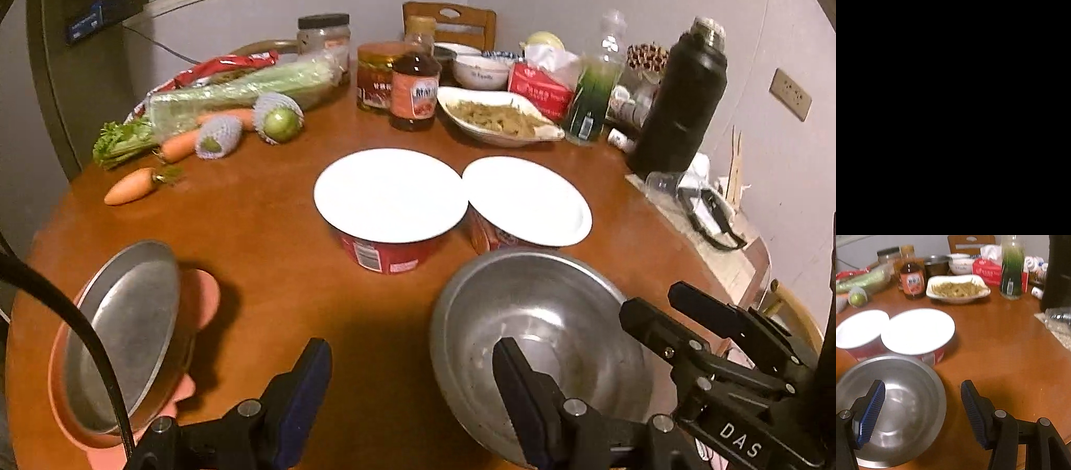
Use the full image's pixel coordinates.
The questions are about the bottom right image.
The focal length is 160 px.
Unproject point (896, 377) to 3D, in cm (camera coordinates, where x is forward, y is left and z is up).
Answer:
(20.2, 7.6, -3.5)

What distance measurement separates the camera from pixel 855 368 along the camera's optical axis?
181 millimetres

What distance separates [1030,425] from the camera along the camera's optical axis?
3.07 inches

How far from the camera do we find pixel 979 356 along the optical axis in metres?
0.258

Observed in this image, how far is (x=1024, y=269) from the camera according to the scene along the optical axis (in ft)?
1.273

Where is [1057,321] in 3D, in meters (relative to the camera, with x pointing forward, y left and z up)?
(0.289, -0.232, 0.062)

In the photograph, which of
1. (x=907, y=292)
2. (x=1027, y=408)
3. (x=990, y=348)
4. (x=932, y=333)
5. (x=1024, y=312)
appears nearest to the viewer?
(x=1027, y=408)

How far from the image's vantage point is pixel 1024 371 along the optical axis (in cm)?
23.2

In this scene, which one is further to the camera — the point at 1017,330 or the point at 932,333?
the point at 1017,330

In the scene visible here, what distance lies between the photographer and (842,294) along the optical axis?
399 mm

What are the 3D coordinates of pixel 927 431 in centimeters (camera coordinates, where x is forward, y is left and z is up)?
(14.0, 2.3, -7.8)

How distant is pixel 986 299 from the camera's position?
40.3cm

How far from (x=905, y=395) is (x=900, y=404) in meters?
0.014

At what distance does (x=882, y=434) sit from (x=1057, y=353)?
31.7 centimetres

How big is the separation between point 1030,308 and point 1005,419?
378 mm

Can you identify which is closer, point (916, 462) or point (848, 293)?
point (916, 462)

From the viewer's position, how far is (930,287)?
412 millimetres

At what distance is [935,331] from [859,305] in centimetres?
30.1

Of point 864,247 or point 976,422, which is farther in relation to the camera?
point 864,247

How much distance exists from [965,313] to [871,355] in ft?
0.728

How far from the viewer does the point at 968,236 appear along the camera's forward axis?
1.042 meters

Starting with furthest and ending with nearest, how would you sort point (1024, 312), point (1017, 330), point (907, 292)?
point (907, 292) > point (1024, 312) > point (1017, 330)

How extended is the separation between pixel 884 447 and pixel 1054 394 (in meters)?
0.241
